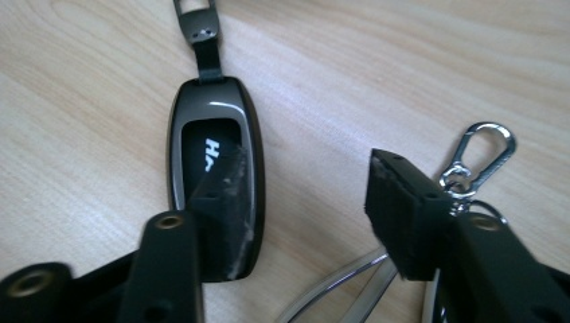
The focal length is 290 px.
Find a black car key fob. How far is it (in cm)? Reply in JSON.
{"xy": [217, 178], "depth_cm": 8.4}
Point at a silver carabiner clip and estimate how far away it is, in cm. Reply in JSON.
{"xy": [457, 170], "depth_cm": 13.6}
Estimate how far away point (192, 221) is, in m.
0.07
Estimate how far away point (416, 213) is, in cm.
7.3
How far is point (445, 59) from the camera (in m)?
0.15
